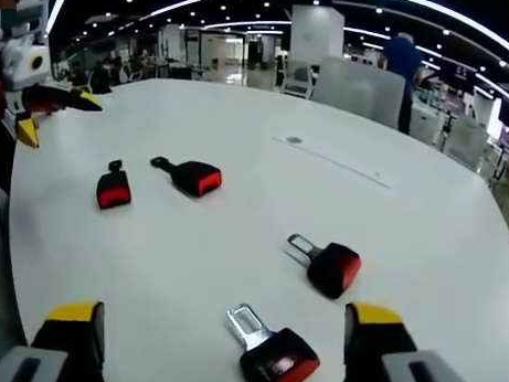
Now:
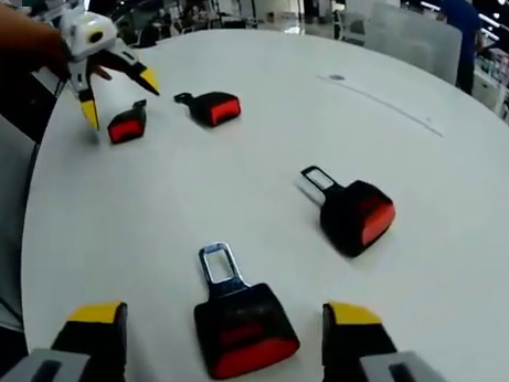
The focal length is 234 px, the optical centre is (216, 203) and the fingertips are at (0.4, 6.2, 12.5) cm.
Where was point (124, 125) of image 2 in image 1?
[112, 191]
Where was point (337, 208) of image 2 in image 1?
[319, 265]
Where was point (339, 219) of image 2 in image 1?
[322, 273]
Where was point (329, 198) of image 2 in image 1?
[312, 258]
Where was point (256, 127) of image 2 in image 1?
[237, 197]
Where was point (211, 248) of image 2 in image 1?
[235, 308]
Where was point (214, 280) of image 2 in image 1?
[246, 333]
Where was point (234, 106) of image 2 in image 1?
[217, 178]
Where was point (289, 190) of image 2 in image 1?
[278, 255]
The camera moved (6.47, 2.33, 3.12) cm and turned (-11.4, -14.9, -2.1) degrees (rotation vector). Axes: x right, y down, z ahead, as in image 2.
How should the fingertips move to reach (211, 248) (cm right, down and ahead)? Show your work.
In image 1: (235, 308)
Lens distortion: small
Corrected for the turn = (235, 308) rotated by (11.4, 14.9, 2.1) degrees = (293, 261)
Parallax in x = 293 - 211 = 82 px
Pixels from centre = 293 - 216 = 77 px
Depth = (focal length * move right - pixels from centre * move ahead) / parallax = (234 * 6.47 - 77 * 3.12) / 82 = (1513.98 - 240.24) / 82 = 1273.74 / 82 = 15.5 cm
Right of the camera = (x - centre x) * depth / focal length = (211 - 216) * 15.5 / 234 = -0.3 cm
Down from the camera = (y - centre y) * depth / focal length = (248 - 203) * 15.5 / 234 = 3.0 cm
Offset = (right, down, depth) - fingertips = (-0.3, 3.0, 15.5) - (0.4, 6.2, 12.5) = (-0.7, -3.2, 3.0) cm
If I closed now, would that point be between the fingertips? no
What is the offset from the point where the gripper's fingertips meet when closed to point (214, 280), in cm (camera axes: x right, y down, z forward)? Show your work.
In image 1: (246, 333)
Lens distortion: noticeable, but triangulation still works here
Corrected for the turn = (246, 333) rotated by (11.4, 14.9, 2.1) degrees = (302, 285)
Parallax in x = 302 - 214 = 88 px
Pixels from centre = 302 - 216 = 86 px
Depth = (focal length * move right - pixels from centre * move ahead) / parallax = (234 * 6.47 - 86 * 3.12) / 88 = (1513.98 - 268.32) / 88 = 1245.66 / 88 = 14.2 cm
Right of the camera: about -0.1 cm
Down from the camera: about 4.8 cm
Offset = (right, down, depth) - fingertips = (-0.1, 4.8, 14.2) - (0.4, 6.2, 12.5) = (-0.5, -1.4, 1.7) cm
If I closed now, would that point be between the fingertips? no
